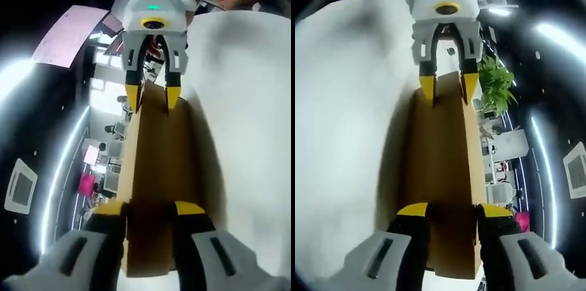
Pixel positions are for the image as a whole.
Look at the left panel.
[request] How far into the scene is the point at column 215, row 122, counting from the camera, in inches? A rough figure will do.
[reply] 6 in
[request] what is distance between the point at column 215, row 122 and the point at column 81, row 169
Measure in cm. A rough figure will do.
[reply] 567 cm
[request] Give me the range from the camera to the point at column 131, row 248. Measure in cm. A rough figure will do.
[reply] 8 cm
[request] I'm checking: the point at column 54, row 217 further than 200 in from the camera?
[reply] No
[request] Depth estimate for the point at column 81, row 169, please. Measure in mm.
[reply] 4953 mm
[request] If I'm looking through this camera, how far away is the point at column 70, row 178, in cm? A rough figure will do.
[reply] 441 cm
